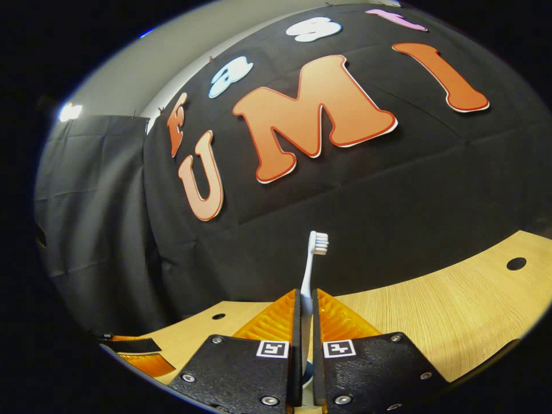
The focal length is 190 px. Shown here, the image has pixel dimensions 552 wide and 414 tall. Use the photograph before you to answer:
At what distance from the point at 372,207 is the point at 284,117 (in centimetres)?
32.6

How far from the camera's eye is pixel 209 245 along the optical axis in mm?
672

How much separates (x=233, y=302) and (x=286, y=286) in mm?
283

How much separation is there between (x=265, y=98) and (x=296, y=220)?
0.396 metres

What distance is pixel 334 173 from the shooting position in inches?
14.81

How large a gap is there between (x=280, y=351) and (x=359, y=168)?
376mm

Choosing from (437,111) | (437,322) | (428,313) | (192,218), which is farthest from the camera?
(192,218)

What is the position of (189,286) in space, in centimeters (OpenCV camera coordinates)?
(-43.4, 41.5, 72.7)

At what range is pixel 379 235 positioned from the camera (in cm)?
34.6

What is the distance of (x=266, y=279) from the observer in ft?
1.748

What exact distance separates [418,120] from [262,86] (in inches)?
17.33

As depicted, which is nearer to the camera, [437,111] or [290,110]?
[437,111]

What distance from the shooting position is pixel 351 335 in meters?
0.064

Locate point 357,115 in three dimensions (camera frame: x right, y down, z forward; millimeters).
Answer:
(166, -228, 317)

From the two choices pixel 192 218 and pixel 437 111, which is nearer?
pixel 437 111

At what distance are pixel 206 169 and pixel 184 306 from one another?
74.4 cm

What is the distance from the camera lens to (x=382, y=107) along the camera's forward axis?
284 millimetres

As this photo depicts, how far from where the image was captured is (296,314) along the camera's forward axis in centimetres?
9.5

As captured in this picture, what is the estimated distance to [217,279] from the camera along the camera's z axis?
0.685 m

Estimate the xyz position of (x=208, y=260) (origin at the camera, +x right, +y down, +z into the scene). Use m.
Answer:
(-0.288, 0.243, 0.694)

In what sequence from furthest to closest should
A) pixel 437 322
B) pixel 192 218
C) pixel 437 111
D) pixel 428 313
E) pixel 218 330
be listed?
pixel 192 218 > pixel 218 330 > pixel 437 111 > pixel 428 313 > pixel 437 322

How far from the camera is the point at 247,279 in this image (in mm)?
579
